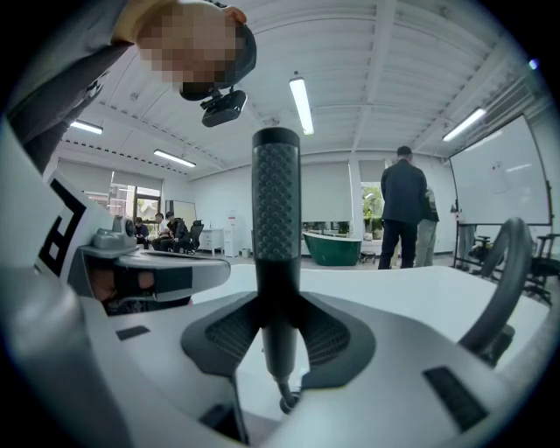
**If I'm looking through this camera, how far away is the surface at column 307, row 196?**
3.29 m

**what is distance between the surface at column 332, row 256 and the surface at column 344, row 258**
0.22 m

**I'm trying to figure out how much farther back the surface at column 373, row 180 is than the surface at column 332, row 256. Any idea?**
0.41 m

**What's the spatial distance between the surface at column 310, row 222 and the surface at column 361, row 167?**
1.93 m

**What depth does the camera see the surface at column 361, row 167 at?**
2.84 m

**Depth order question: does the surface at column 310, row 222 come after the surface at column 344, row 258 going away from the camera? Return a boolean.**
True

